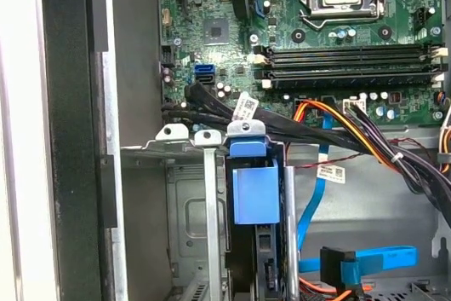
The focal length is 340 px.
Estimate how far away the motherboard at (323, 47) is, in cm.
28.7
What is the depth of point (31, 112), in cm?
32.0
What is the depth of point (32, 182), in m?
0.322
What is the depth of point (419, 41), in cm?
29.2
